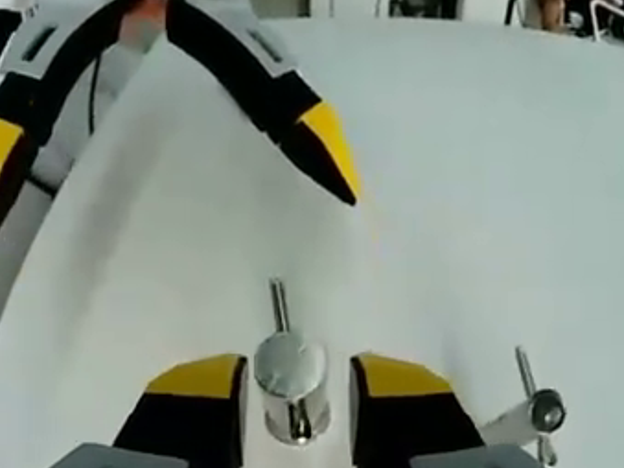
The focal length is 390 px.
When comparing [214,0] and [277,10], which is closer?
[214,0]

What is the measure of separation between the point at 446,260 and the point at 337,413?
0.096m

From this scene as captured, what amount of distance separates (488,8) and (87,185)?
2.084 metres

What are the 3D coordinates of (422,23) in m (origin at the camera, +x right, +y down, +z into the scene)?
(0.145, -0.258, 0.427)

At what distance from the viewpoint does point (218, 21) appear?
16.5 centimetres

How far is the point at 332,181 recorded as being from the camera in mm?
177

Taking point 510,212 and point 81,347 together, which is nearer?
point 81,347

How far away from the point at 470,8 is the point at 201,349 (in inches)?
83.66

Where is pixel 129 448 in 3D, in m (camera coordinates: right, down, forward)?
(-0.035, 0.045, 0.064)

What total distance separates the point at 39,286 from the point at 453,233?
23.4 centimetres

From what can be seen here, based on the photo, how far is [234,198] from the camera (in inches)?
8.93

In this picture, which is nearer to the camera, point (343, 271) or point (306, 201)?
point (343, 271)

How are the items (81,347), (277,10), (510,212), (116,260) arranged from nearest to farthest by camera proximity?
(81,347) < (116,260) < (510,212) < (277,10)

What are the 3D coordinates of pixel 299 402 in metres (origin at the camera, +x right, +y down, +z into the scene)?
(-0.002, 0.042, 0.092)

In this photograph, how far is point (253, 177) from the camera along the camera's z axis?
0.781 feet

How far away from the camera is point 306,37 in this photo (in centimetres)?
38.8

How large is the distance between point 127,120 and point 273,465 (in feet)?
0.900

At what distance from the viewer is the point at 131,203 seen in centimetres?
22.3

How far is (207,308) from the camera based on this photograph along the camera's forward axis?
17.8cm

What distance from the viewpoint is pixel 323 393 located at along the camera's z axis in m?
0.101

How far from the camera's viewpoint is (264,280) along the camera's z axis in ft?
0.622

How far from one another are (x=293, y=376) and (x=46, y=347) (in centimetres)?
14.3

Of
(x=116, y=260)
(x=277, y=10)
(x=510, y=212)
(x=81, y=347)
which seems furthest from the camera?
(x=277, y=10)
